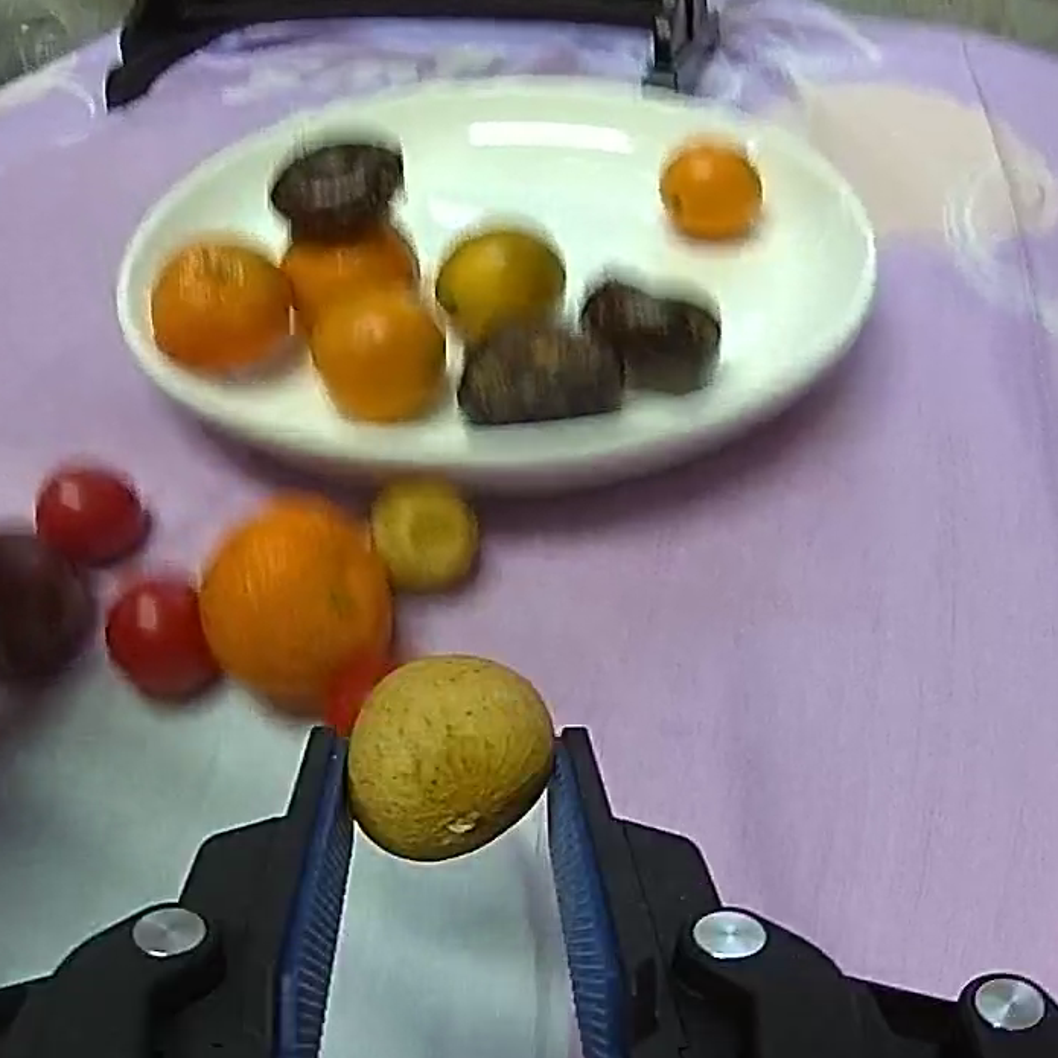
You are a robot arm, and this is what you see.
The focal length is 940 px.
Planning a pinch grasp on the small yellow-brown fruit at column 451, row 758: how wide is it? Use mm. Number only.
26
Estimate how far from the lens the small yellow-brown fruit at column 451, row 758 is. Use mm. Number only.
110
